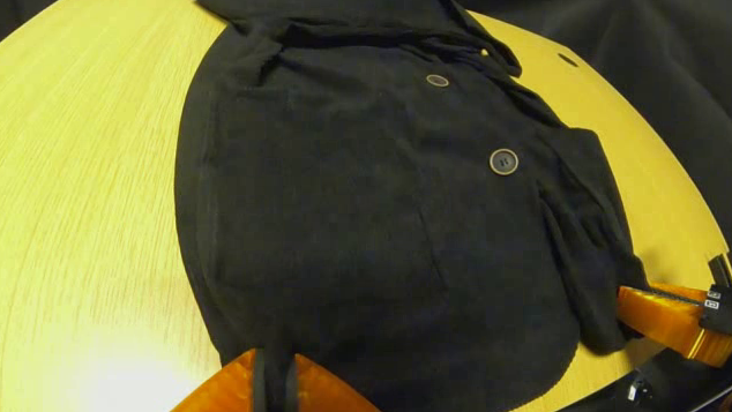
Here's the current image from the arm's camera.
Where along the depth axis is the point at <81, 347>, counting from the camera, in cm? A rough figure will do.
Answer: Somewhere near 10 centimeters.
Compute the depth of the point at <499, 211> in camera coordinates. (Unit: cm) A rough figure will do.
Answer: Approximately 22 centimeters.
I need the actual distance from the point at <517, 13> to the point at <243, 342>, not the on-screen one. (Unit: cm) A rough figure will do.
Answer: Best guess: 106 centimeters.
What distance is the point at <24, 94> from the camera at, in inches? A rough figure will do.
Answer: Roughly 7 inches from the viewpoint.
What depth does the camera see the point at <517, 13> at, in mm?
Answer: Its depth is about 813 millimeters.
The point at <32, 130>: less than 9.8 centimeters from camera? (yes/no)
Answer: No
